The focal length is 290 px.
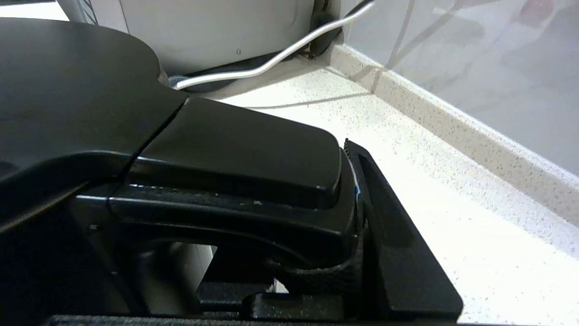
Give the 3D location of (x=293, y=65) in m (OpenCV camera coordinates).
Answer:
(0.003, -0.191, 0.565)

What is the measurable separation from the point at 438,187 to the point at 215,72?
0.37m

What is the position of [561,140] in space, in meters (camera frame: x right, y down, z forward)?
(0.317, -0.029, 0.342)

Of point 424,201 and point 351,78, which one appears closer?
point 424,201

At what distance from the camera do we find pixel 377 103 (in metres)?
0.50

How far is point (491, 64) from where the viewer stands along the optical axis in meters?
0.37

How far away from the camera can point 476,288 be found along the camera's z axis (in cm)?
27.8

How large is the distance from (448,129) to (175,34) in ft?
1.34

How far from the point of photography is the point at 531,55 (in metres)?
0.34

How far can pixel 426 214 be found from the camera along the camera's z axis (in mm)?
337

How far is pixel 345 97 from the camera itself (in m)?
0.50

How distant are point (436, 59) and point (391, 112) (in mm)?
101

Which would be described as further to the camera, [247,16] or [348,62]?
[348,62]

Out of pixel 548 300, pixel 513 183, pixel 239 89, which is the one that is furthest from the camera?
pixel 239 89

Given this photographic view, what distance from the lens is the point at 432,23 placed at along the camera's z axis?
0.41 meters

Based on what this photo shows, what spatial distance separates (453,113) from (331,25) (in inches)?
8.53

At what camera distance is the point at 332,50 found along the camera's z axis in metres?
0.56

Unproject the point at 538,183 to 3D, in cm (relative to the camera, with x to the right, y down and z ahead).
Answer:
(30.7, 2.4, 36.1)

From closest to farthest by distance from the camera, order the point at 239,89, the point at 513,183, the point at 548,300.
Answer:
the point at 548,300 < the point at 513,183 < the point at 239,89

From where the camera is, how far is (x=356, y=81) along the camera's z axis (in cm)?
54.2

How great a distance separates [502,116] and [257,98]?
1.140ft

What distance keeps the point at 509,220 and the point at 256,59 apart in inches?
17.46

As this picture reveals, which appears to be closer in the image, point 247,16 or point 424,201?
point 424,201
